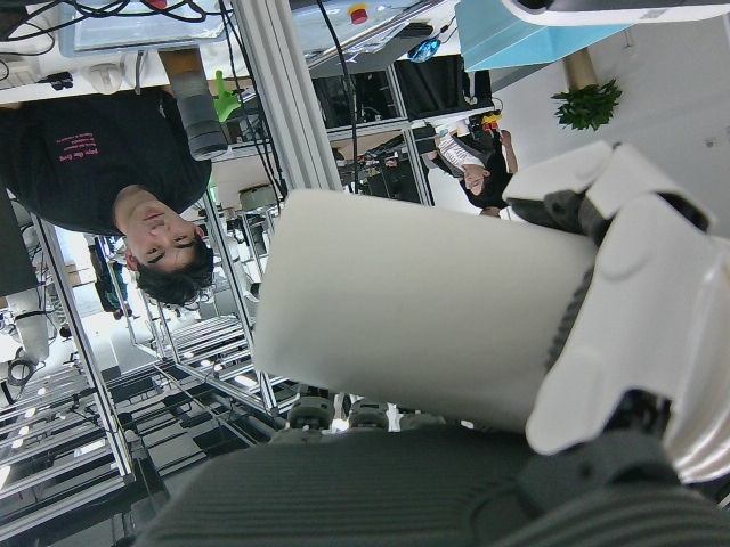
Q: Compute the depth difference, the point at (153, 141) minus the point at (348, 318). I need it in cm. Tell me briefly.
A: Just about 127.0 centimetres.
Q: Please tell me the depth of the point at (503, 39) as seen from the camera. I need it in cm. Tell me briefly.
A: Looks like 99.6 centimetres.
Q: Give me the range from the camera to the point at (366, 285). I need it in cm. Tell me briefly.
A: Maybe 11.6 centimetres.
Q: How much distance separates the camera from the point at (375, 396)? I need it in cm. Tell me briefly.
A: 13.1 centimetres, roughly.
